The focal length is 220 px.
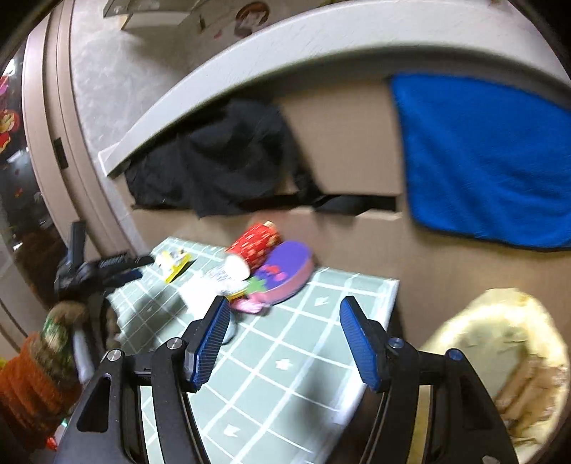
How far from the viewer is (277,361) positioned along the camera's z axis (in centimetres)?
22.5

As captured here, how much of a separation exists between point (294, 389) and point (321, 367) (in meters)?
0.038

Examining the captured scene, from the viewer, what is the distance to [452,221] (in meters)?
0.184

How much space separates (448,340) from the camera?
0.172 m

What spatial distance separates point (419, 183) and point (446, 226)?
59mm

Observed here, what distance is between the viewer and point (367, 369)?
0.069 metres

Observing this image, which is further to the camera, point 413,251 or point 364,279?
point 364,279

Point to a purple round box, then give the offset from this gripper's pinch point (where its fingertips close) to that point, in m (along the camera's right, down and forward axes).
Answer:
(289, 271), offset (0.005, 0.004, 0.167)

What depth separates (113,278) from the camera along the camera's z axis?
0.246 meters

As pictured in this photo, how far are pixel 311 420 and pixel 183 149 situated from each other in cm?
42.6

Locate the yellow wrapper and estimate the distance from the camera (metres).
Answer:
(175, 264), 0.415 metres

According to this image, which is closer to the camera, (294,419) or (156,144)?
(294,419)

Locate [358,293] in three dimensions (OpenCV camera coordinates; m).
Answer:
(0.096, 0.067, 0.271)

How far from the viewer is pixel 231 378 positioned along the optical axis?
216 mm

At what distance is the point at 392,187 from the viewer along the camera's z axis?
0.215 metres

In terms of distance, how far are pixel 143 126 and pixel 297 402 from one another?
0.521 metres

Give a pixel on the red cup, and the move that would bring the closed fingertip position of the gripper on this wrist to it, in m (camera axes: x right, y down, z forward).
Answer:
(252,250), offset (-0.049, -0.025, 0.188)

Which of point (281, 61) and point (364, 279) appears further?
point (364, 279)

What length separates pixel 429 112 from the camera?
0.139 meters

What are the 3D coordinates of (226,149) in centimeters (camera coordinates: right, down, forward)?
(-8.4, -13.2, 28.7)
